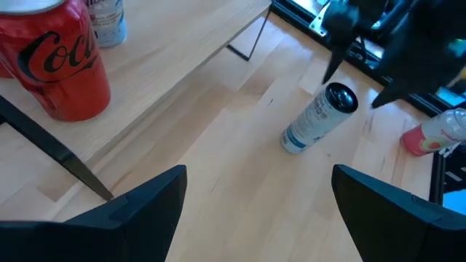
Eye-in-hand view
In the plane at right angles to the fingers, the tool must move to align with the red can at (49, 49) by 13.4 cm to the left and 5.5 cm up.
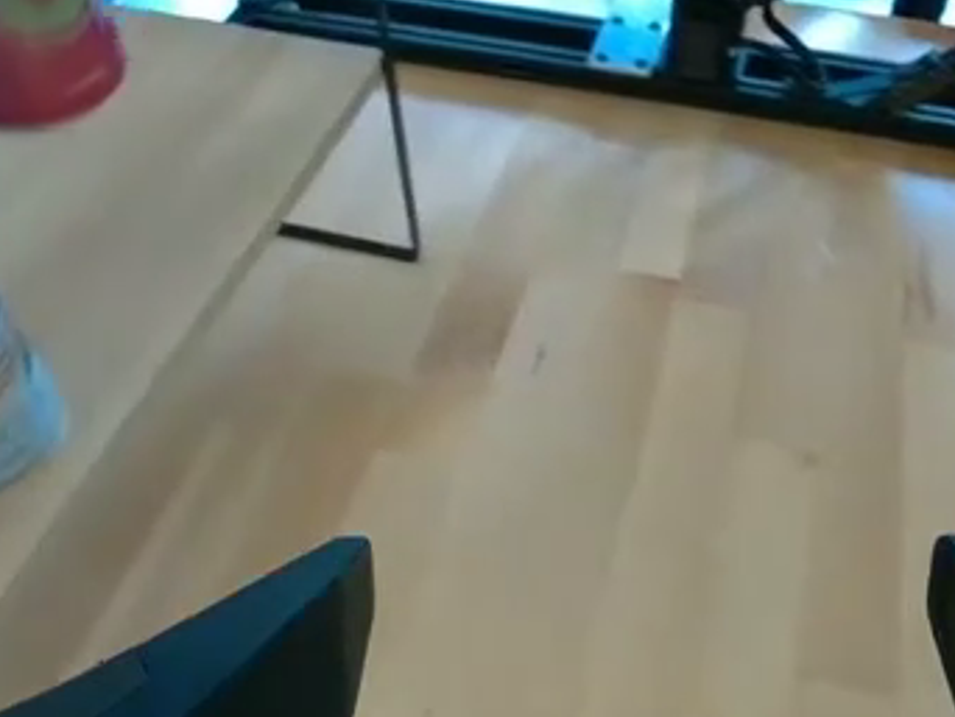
In the plane at right angles to the fingers, the tool must move to align with the red can at (6, 29) by 17.3 cm to the left and 7.3 cm up.
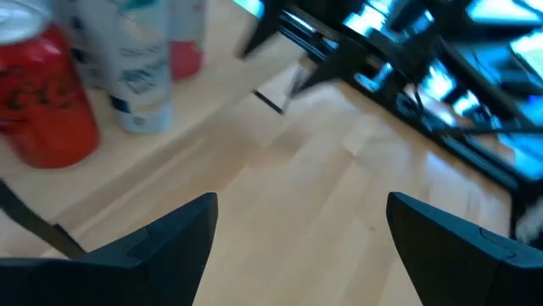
In the plane at right angles to the fingers, the tool must move to align with the red can at (47, 126) by 17.3 cm to the left and 0.9 cm up.
